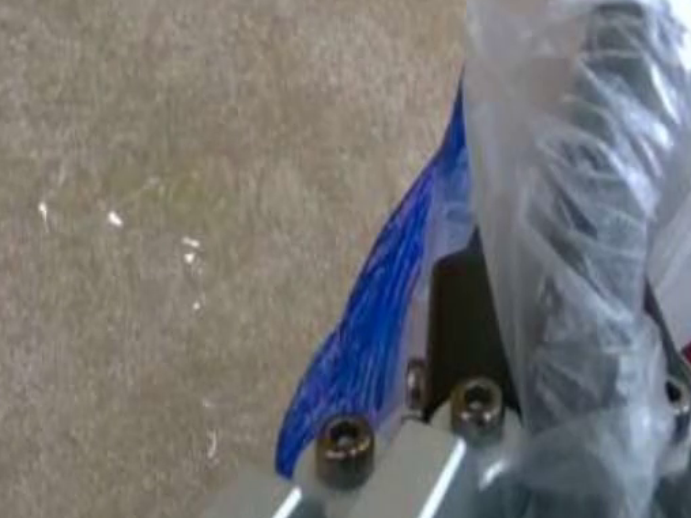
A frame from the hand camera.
### Need to know the nearer one: the surface at x=181, y=131 or the surface at x=157, y=343.
the surface at x=157, y=343

### Need to know the nearer one: the surface at x=401, y=479 or the surface at x=40, y=151.
the surface at x=401, y=479

### Estimate the true distance between the surface at x=181, y=131 and the surface at x=133, y=347. Answer in centimetres.
13.6 centimetres

